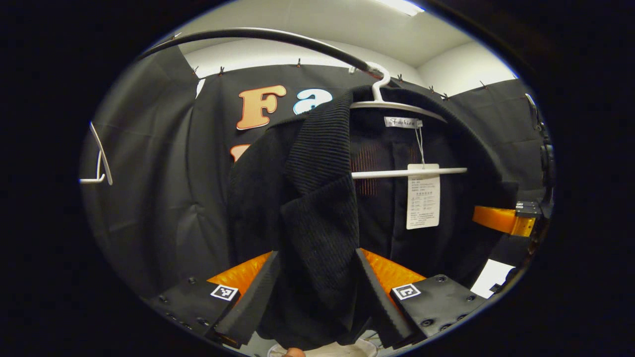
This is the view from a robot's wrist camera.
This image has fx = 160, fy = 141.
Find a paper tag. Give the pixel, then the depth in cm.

(422, 196), 15.5cm

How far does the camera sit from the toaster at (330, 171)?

Toaster not found.

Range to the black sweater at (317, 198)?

15.1cm.

